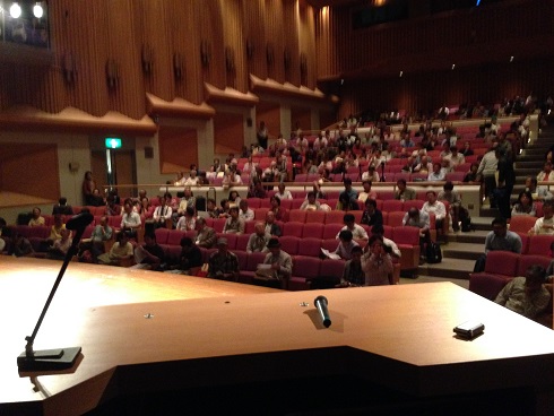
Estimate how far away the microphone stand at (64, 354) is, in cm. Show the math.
Edge pixels: (89, 211), (31, 371)
Real size ≈ 42.3 cm
Size in pixels = √((89 − 31)² + (371 − 211)²) = 170 px
Focal length ≈ 530 px
Depth = focal length × real size ÷ size in pixels = 530 × 42.3 ÷ 170 = 131.9 cm
